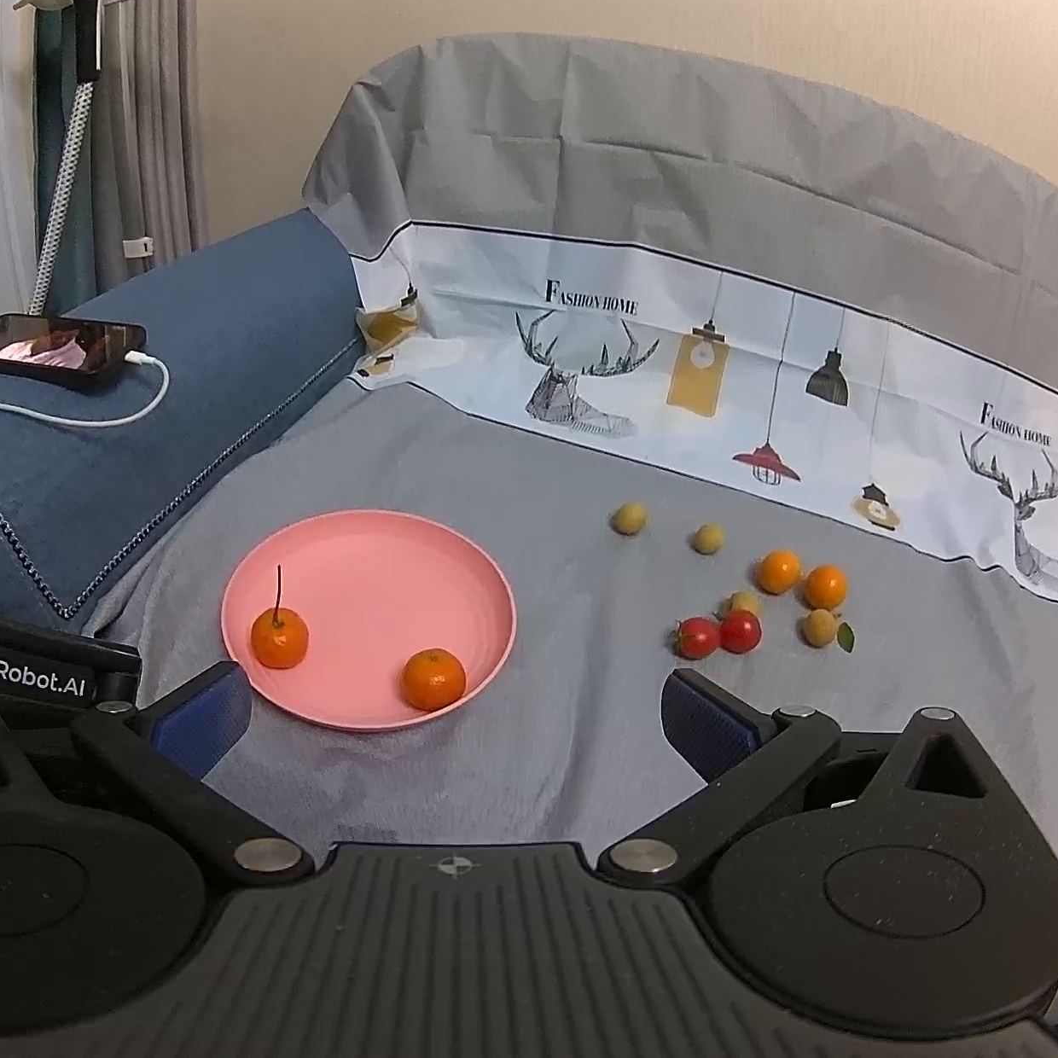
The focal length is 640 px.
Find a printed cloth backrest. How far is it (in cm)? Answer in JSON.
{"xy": [762, 374], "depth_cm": 71.1}
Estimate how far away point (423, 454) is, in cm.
61.9
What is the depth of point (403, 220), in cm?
71.7
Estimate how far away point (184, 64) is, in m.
0.844
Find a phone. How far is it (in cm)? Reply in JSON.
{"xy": [52, 349], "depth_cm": 39.2}
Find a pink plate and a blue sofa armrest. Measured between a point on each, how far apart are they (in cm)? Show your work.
Pink plate: pixel (376, 562), depth ≈ 48.6 cm
Blue sofa armrest: pixel (120, 461), depth ≈ 40.7 cm
Difference in the image plane ≈ 19.2 cm
Depth difference = 48.6 − 40.7 = 7.9 cm
Distance = √(difference in the image plane² + depth difference²) = √(19.2² + 7.9²) = 20.8 cm
